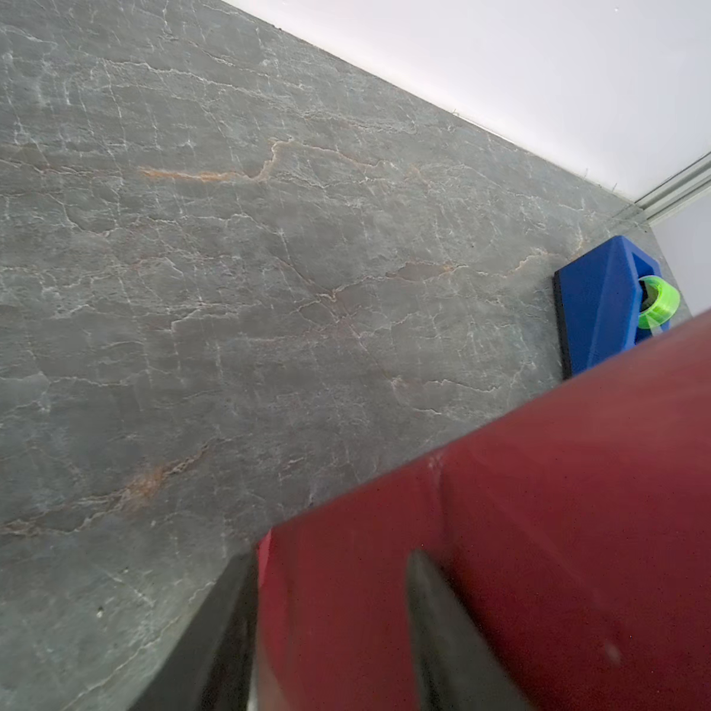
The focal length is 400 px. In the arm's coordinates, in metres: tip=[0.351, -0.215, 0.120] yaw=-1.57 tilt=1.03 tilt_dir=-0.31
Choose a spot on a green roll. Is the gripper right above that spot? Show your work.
Green roll: at (661, 294)
Spot straight below the gripper: (209, 582)
Gap right in the picture ≈ 0.329 m
Gap up in the picture ≈ 0.193 m
Picture right, in the arm's axes = (cos(yaw), sin(yaw)) = (cos(-1.57), sin(-1.57)) = (0.001, -1.000)
Picture up, in the arm's axes = (-sin(yaw), cos(yaw)) = (1.000, 0.001)
Move = gap right * picture right + gap up * picture up = 0.329 * (0.001, -1.000) + 0.193 * (1.000, 0.001) = (0.193, -0.329) m
Goal = tip + move = (0.351, -0.215) + (0.193, -0.329) = (0.544, -0.544) m
Distance to move = sqrt(0.193^2 + (-0.329)^2) = 0.381 m
Lined up (within 0.02 m)? 0.381 >= 0.02, so no
